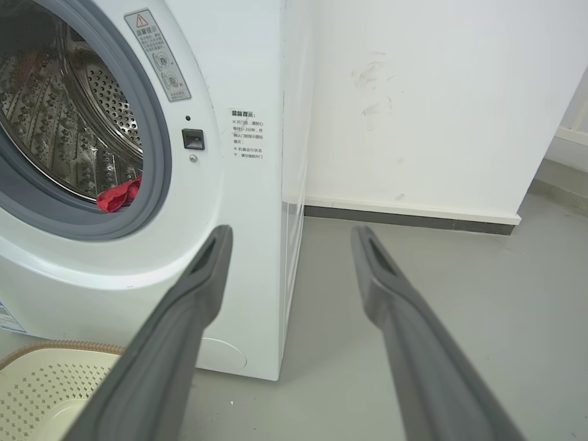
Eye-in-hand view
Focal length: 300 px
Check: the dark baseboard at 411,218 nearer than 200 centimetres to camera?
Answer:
Yes.
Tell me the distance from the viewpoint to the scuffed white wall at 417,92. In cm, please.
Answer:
79.4 centimetres.
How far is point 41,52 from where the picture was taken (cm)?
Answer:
58.1 centimetres.
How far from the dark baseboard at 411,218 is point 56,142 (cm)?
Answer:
98.4 centimetres.
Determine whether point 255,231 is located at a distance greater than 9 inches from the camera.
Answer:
Yes.
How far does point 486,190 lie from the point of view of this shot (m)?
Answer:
0.913 metres.
